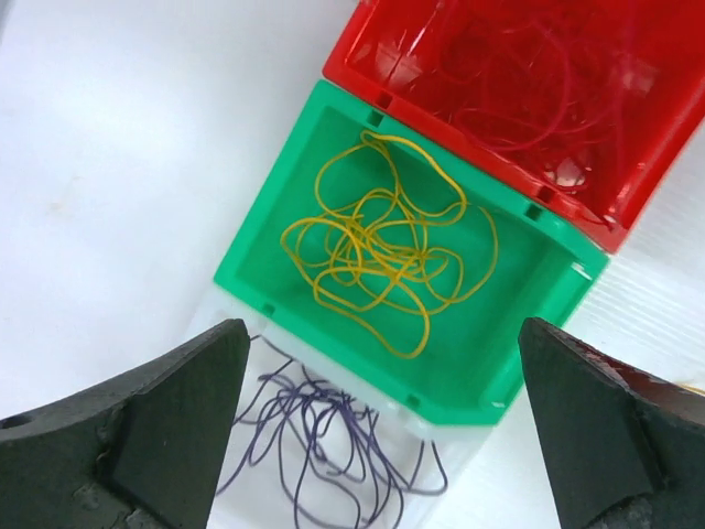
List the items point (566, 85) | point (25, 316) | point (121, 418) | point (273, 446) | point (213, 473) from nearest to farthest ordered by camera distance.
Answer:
point (121, 418)
point (213, 473)
point (566, 85)
point (273, 446)
point (25, 316)

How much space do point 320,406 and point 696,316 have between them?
0.25 metres

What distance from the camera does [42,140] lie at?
1.197ft

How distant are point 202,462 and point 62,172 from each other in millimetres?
327

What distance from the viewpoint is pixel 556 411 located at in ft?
0.37

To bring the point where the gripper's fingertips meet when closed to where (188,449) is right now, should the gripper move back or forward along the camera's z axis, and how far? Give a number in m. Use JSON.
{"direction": "back", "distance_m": 0.041}

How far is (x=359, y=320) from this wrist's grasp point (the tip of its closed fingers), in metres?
0.14

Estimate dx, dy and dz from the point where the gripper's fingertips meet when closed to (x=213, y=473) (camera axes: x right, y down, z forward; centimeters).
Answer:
(-4.4, 3.3, -2.8)

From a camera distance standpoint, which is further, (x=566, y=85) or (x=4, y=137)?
(x=4, y=137)

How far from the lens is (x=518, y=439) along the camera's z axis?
1.011 feet

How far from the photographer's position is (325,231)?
0.29 meters

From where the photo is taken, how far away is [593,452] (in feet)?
0.30

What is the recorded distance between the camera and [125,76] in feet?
1.13

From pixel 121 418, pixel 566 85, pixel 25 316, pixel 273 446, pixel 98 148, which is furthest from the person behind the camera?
pixel 25 316

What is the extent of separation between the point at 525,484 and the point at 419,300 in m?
0.14

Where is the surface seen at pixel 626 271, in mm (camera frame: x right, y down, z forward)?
(170, 4, 282)

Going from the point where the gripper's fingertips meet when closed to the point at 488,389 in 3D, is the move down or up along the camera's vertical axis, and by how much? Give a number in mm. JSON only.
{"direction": "down", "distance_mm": 52}

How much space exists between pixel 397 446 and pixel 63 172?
312 mm

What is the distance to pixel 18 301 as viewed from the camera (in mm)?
386

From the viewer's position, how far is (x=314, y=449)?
0.33 m

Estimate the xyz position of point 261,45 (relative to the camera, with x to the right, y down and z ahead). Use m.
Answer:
(-0.059, -0.145, 0.319)

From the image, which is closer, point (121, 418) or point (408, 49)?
point (121, 418)

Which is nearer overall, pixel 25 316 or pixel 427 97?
pixel 427 97

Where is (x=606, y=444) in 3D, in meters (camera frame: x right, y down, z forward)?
(0.049, 0.035, 0.087)

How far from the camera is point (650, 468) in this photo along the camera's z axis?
0.237 feet

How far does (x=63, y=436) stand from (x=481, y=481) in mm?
306

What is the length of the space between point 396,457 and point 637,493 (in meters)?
0.27
